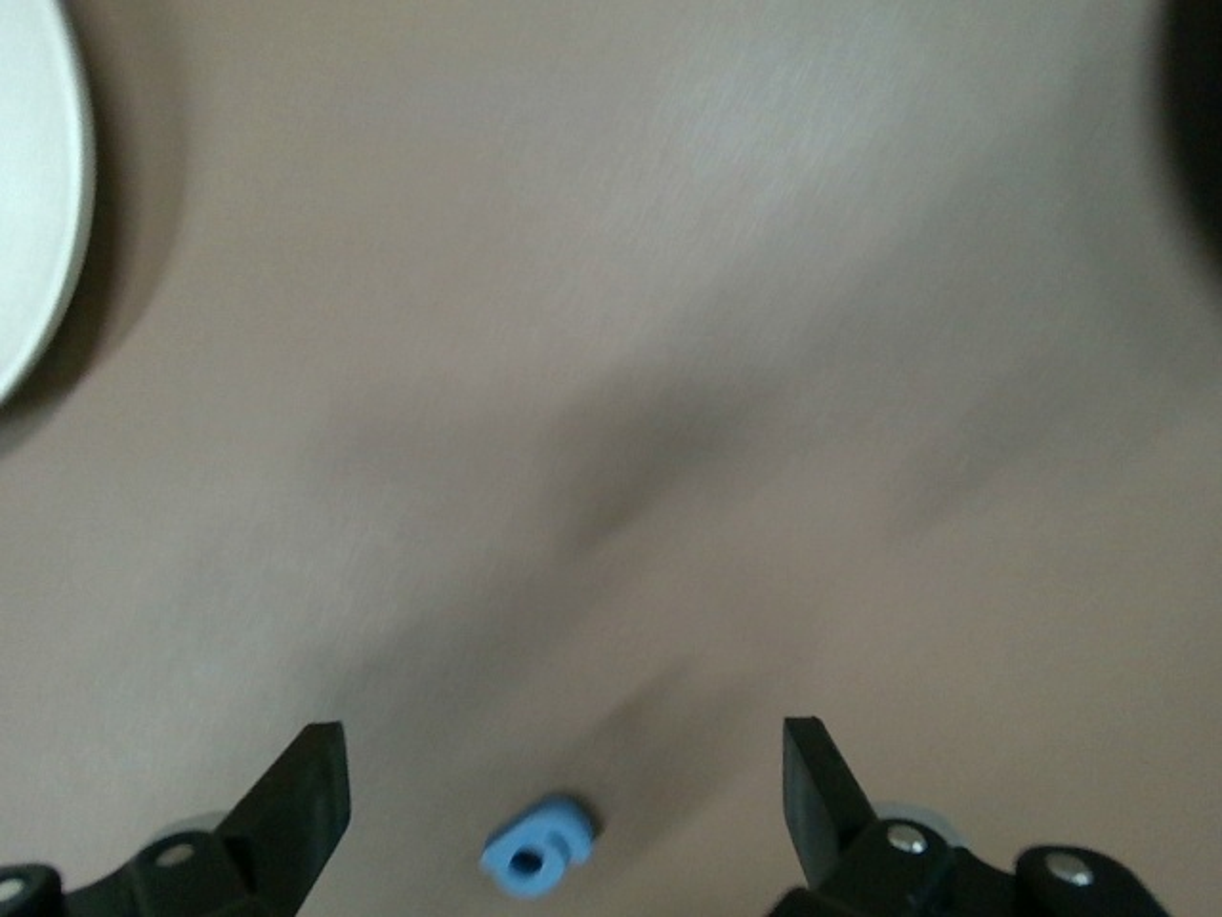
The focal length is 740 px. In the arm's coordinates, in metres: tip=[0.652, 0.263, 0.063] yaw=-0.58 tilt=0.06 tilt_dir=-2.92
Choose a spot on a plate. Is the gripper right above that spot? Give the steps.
Plate: pixel (44, 96)
Where the gripper would land: (587, 620)
Offset right in the picture ≈ -0.139 m
Offset up in the picture ≈ 0.149 m
Picture right, in the arm's axes = (cos(yaw), sin(yaw)) = (cos(-0.58), sin(-0.58)) = (0.836, -0.548)
Picture up, in the arm's axes = (-sin(yaw), cos(yaw)) = (0.548, 0.836)
Move = offset right · picture right + offset up · picture up = -0.139 · (0.836, -0.548) + 0.149 · (0.548, 0.836) = (-0.035, 0.201) m
New position = tip + move = (0.652, 0.263) + (-0.035, 0.201) = (0.617, 0.464) m
Length of the move = √((-0.035)² + 0.201²) = 0.204 m
Lined up (within 0.02 m)? 0.204 ≥ 0.02, so no
